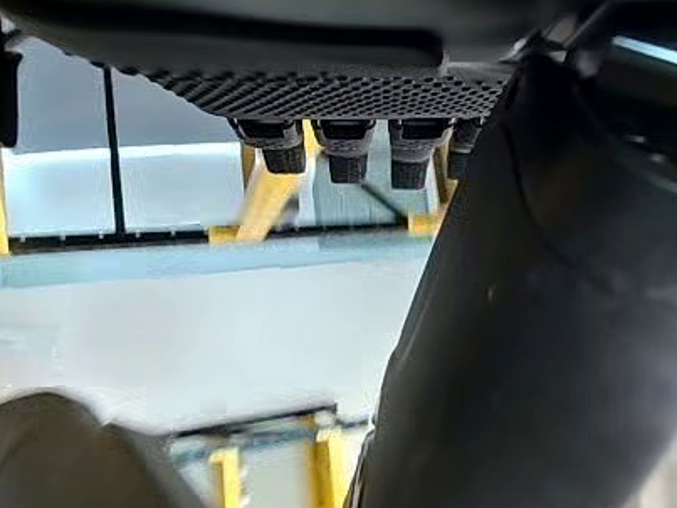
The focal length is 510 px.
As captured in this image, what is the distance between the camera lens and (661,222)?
5.8 centimetres

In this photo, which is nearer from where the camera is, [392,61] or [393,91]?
[392,61]

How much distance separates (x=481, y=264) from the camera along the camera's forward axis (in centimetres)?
7.2

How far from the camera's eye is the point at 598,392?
0.226 feet

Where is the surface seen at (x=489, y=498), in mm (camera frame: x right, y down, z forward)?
(24, 39, 82)

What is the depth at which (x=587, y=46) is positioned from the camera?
5.9cm

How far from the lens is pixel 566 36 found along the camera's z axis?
0.196 ft

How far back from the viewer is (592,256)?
0.203 feet

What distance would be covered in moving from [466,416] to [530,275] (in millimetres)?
25

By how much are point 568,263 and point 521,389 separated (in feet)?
0.067

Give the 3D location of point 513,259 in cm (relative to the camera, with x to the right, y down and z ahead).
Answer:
(2.4, 0.1, 6.8)

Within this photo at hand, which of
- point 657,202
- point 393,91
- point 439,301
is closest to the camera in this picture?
point 657,202

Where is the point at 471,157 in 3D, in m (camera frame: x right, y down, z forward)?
(0.021, -0.015, 0.076)

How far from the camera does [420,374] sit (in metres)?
0.083

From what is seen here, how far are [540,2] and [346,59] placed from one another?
27 mm

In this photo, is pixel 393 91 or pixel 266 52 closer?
pixel 266 52

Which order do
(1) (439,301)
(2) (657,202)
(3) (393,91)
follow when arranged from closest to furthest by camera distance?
1. (2) (657,202)
2. (1) (439,301)
3. (3) (393,91)

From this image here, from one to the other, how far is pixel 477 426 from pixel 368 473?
3.2 centimetres

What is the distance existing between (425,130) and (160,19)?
0.094m

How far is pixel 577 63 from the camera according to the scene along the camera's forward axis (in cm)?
5.9

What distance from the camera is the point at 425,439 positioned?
0.084 meters

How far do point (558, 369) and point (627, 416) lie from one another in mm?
12
